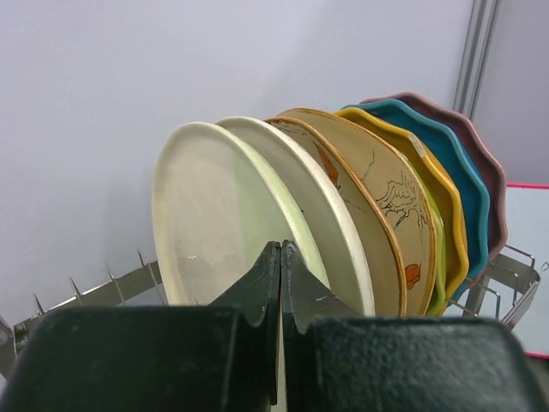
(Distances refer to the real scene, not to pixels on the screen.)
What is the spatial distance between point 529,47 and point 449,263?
51.7 cm

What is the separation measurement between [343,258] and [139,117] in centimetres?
23.9

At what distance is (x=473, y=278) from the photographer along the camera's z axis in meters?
0.26

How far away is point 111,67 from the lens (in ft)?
0.89

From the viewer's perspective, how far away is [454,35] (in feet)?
1.80

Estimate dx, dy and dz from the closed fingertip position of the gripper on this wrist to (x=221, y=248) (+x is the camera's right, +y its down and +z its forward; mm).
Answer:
(-37, 7, 61)

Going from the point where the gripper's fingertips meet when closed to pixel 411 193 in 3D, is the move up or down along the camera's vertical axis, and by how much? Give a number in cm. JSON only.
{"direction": "up", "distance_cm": 2.7}

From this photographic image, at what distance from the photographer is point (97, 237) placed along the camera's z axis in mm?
316

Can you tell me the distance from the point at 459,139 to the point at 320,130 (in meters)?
0.12

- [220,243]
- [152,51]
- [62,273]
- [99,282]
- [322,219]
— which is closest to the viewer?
[322,219]

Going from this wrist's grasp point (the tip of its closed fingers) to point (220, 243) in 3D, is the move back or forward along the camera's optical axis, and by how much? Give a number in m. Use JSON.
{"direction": "forward", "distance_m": 0.062}

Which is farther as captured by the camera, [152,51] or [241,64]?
[241,64]

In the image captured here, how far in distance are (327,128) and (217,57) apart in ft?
0.54

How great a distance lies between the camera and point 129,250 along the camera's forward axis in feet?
1.12

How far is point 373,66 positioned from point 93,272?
427 mm

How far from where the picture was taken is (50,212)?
0.28 metres

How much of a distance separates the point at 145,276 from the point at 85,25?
0.21m

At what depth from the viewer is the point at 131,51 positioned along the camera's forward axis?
275mm

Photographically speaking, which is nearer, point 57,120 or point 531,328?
point 57,120

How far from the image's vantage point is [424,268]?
0.20 metres

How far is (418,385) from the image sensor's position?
2.9cm

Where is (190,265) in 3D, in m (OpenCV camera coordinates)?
(-0.065, 0.043, 0.246)

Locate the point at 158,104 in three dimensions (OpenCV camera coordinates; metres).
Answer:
(-0.110, -0.093, 0.304)

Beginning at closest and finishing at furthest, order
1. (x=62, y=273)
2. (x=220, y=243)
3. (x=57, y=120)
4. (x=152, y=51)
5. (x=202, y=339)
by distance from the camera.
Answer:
(x=202, y=339) < (x=220, y=243) < (x=57, y=120) < (x=152, y=51) < (x=62, y=273)

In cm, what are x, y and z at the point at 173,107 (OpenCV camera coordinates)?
(-9.9, -9.3, 31.5)

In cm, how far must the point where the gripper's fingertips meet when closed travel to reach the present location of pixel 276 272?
4.4

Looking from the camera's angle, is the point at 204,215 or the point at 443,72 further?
the point at 443,72
